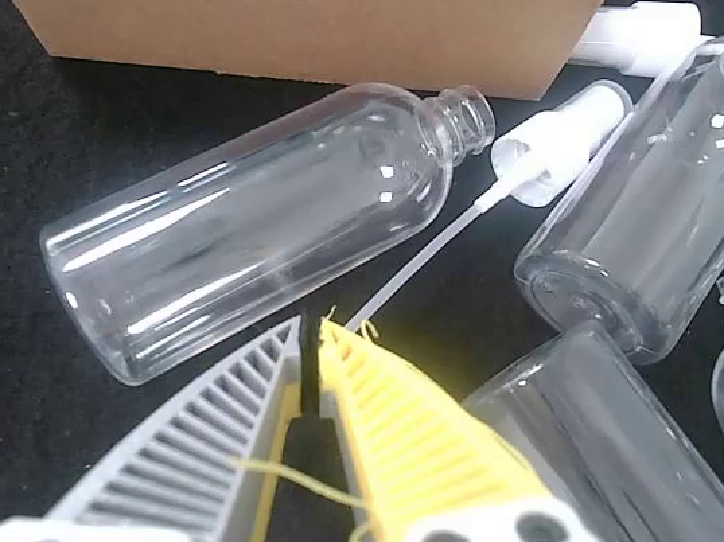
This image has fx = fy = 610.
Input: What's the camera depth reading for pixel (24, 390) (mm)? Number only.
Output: 158
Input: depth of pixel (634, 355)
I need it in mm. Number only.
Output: 154
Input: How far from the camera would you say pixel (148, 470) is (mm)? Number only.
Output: 90
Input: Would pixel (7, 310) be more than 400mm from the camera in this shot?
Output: no
